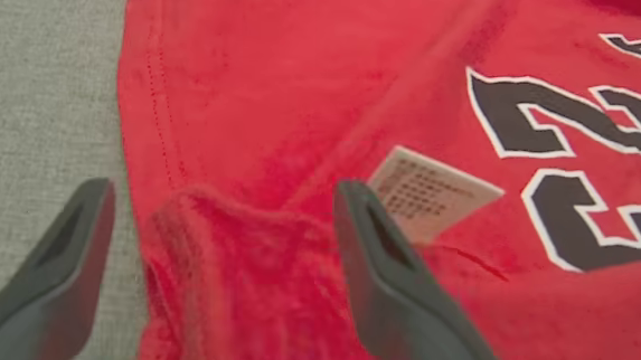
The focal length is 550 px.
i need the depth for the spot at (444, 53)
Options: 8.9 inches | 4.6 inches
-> 8.9 inches
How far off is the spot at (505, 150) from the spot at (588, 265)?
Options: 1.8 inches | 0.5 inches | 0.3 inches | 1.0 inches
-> 1.8 inches
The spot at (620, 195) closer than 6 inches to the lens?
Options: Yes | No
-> No
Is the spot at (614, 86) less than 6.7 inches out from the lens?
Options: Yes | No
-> No
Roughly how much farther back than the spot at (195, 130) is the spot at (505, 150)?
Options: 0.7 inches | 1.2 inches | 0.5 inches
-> 1.2 inches
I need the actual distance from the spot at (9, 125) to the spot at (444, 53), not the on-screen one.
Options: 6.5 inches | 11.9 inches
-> 6.5 inches
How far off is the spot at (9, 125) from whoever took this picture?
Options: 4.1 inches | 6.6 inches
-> 6.6 inches
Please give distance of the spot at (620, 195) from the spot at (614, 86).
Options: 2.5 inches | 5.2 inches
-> 2.5 inches
